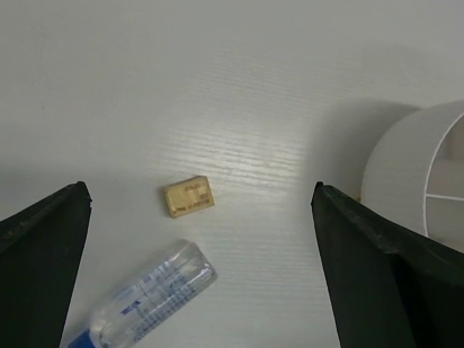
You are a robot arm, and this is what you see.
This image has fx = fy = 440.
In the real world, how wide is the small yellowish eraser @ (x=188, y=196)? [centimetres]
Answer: approximately 3.1 cm
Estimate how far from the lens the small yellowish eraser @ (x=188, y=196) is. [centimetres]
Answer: approximately 31.4 cm
